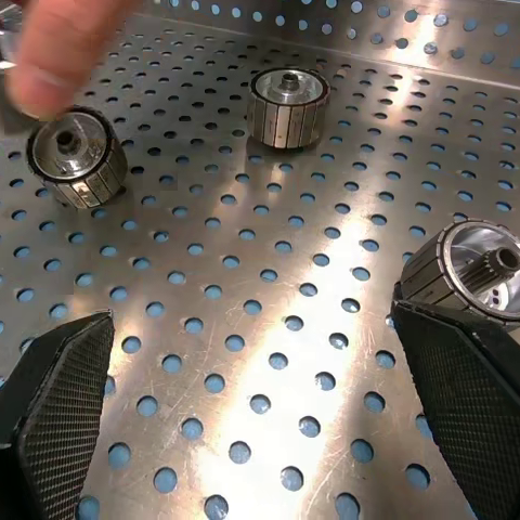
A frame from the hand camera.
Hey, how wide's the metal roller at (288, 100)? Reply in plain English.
Around 1.5 in across.

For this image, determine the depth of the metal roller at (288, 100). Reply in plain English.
The depth is 8.4 in.

